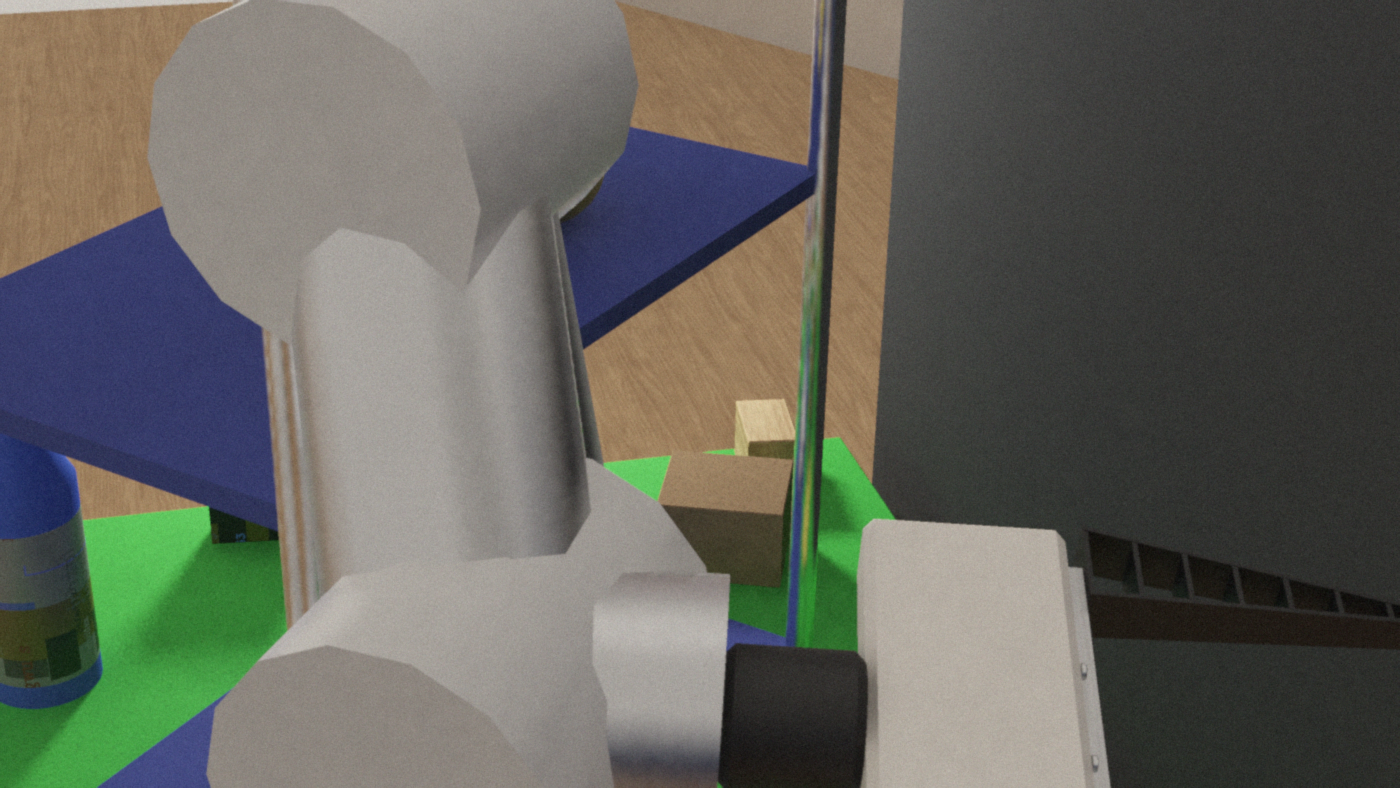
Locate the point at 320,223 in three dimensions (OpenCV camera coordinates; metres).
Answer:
(-0.108, -0.048, 0.584)

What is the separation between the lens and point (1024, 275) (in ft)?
4.064

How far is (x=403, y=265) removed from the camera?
22.67 inches

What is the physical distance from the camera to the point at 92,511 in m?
3.116

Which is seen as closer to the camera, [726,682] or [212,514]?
[726,682]

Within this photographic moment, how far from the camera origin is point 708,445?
3340 mm

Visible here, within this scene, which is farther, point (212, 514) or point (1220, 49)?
point (212, 514)

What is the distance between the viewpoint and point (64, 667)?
1.200 metres

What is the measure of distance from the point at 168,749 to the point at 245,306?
0.613 m

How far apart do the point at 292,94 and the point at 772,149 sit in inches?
158.95

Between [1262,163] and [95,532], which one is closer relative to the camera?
[1262,163]

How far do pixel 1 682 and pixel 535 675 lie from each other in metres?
0.766

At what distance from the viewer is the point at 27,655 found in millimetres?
1187

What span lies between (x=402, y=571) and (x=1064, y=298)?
70.2 cm

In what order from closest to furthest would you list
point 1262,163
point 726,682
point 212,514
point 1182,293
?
point 726,682 < point 1262,163 < point 1182,293 < point 212,514

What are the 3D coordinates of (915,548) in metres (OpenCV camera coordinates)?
(0.066, 0.047, 0.626)

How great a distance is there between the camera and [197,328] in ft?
3.038

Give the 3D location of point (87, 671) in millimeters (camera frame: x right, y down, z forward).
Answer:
(-361, 164, 1215)

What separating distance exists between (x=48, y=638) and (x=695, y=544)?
1.317ft

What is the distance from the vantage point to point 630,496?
1.988 feet

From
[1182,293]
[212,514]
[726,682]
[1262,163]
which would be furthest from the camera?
[212,514]

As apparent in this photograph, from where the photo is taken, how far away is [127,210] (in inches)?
164.64

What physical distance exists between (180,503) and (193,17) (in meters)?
2.556
